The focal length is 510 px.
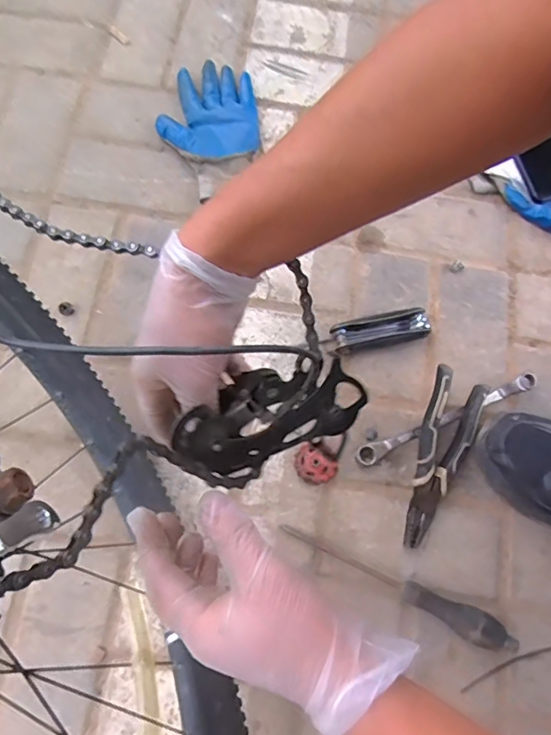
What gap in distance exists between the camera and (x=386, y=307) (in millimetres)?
628

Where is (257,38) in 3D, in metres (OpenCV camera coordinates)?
(-0.025, -0.468, 0.731)

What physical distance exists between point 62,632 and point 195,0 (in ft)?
2.747

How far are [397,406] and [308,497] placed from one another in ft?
0.478

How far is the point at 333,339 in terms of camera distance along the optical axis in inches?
23.84

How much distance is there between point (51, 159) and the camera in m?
0.670

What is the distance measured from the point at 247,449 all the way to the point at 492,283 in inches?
17.43

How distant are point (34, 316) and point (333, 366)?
30.7 centimetres

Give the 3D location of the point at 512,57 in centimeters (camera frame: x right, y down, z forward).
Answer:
(10.2, -13.3, 22.1)

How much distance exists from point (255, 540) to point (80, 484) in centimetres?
34.2

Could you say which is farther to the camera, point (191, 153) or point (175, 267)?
point (191, 153)

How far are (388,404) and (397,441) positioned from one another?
0.050 meters

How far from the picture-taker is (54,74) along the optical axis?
710 millimetres

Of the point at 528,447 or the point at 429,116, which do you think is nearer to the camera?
the point at 429,116

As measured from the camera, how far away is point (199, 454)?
0.337 metres

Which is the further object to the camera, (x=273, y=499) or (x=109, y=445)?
(x=273, y=499)

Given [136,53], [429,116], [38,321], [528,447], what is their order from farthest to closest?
[136,53]
[528,447]
[38,321]
[429,116]

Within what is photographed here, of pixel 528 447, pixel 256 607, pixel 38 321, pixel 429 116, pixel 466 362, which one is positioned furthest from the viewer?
pixel 466 362

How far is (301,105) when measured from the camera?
70.7cm

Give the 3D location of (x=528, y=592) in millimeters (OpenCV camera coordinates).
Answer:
(266, 236, 540)

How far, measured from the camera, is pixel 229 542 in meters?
0.285

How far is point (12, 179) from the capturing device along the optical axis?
66.0cm

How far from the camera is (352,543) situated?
0.548 meters
